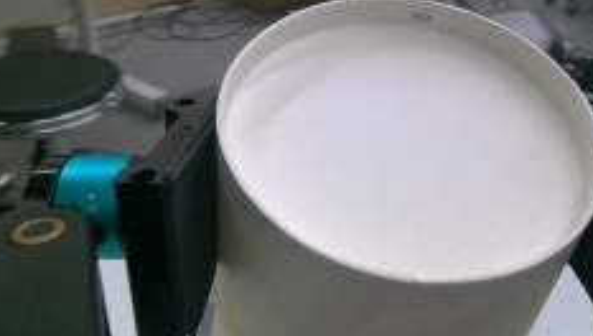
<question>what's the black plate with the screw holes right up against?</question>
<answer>It's right up against the side of the big white round container.</answer>
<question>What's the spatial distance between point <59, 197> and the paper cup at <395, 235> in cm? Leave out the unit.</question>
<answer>5.1</answer>
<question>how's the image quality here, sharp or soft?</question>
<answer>Soft and a bit blurry</answer>
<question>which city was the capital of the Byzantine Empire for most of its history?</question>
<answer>Constantinople was its capital for most of its history.</answer>
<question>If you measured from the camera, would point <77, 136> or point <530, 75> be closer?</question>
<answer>point <530, 75></answer>
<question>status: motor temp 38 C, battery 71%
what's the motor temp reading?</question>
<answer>38 C</answer>
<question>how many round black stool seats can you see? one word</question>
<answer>One</answer>
